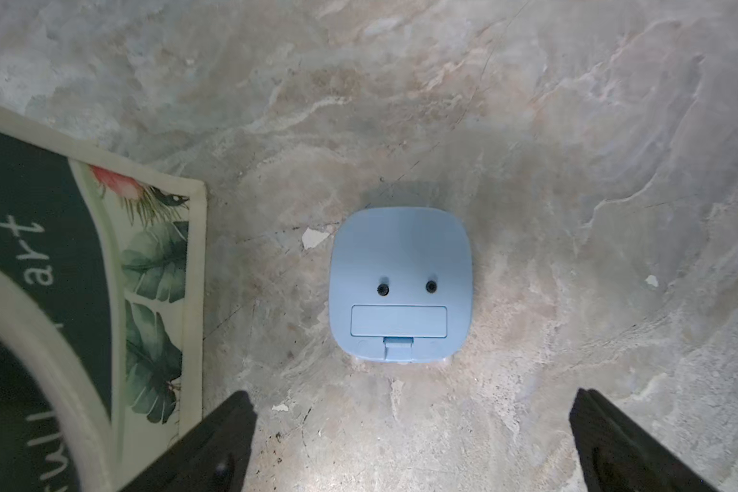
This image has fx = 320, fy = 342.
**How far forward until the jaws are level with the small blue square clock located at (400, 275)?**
10.7 cm.

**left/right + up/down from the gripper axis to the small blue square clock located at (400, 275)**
Left by 0.6 cm, down by 2.9 cm.

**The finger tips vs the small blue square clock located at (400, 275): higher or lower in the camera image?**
Lower.

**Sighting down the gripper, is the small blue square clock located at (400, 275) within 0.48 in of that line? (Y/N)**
N.

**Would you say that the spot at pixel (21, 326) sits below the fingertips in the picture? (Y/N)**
N.

